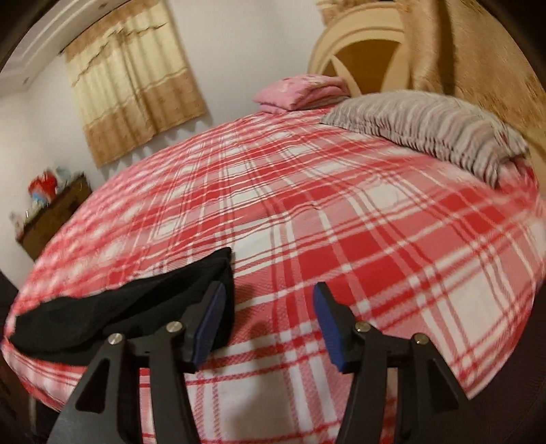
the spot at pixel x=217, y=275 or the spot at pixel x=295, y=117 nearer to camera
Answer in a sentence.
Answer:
Out of the spot at pixel x=217, y=275 and the spot at pixel x=295, y=117, closest to the camera is the spot at pixel x=217, y=275.
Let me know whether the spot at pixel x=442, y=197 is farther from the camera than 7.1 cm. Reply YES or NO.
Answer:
YES
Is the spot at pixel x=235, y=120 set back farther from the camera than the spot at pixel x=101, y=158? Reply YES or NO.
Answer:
NO
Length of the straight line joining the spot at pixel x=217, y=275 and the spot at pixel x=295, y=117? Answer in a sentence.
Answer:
The actual distance between the spot at pixel x=217, y=275 and the spot at pixel x=295, y=117 is close to 80.6 cm.
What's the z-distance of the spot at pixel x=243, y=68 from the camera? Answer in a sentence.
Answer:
The distance between the camera and the spot at pixel x=243, y=68 comes out to 162.9 cm.
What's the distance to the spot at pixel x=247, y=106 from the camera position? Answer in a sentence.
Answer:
The distance between the lens and the spot at pixel x=247, y=106 is 189.2 cm.
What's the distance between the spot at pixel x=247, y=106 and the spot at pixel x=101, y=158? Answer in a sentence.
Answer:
From the spot at pixel x=247, y=106 to the spot at pixel x=101, y=158 it is 179.6 cm.
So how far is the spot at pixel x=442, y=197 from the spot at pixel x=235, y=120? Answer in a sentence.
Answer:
The straight-line distance between the spot at pixel x=442, y=197 and the spot at pixel x=235, y=120 is 129.3 cm.
